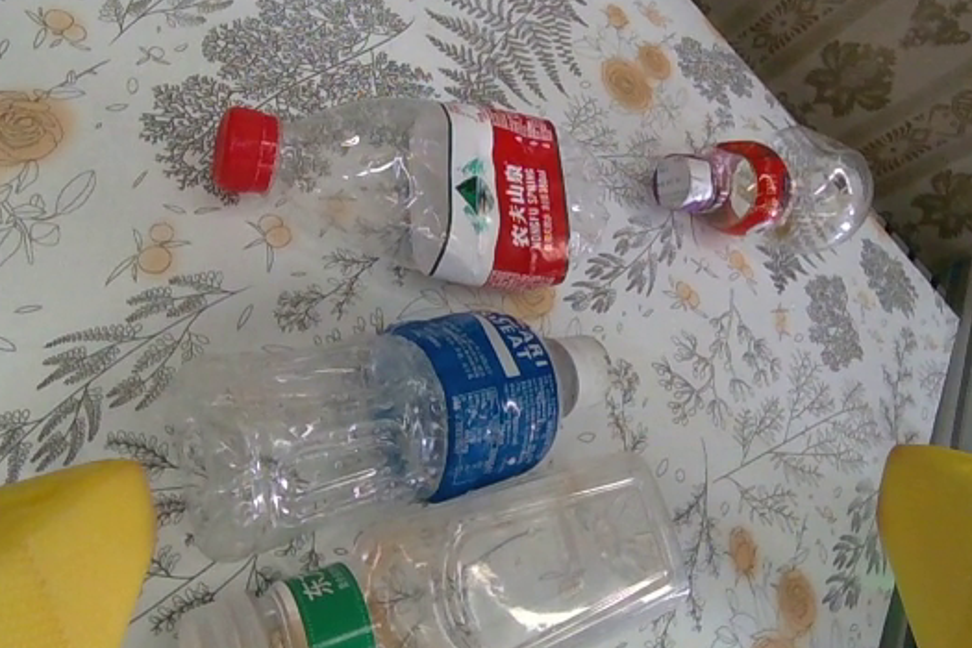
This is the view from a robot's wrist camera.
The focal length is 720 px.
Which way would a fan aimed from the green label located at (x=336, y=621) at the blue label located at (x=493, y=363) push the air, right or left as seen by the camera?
right
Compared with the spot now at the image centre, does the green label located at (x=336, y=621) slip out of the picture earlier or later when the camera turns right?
earlier
